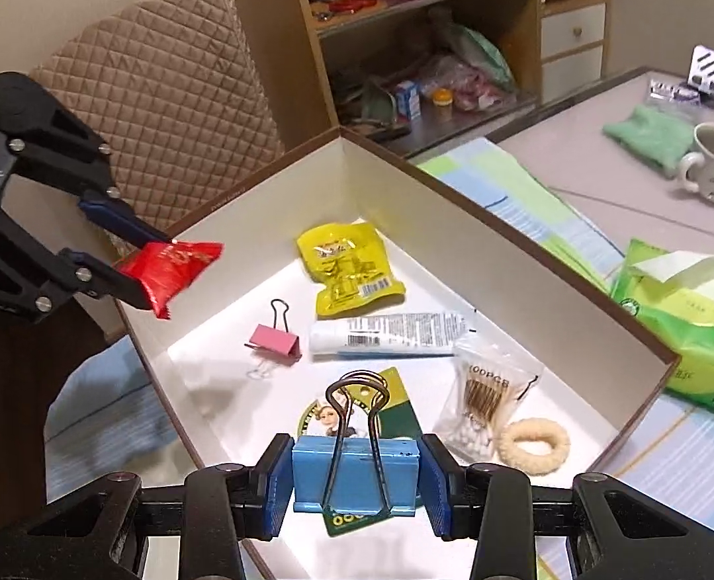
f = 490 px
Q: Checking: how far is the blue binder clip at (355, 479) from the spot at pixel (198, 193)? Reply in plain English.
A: I get 987 mm.
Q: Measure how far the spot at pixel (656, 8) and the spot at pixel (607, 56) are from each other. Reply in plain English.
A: I'd say 242 mm.
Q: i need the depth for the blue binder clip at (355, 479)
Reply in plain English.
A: Depth: 121 mm.
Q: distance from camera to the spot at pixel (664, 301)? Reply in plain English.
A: Looks like 305 mm.
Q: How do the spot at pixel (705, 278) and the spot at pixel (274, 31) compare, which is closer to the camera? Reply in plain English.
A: The nearer one is the spot at pixel (705, 278).
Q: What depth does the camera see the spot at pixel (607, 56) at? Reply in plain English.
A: About 1212 mm from the camera.
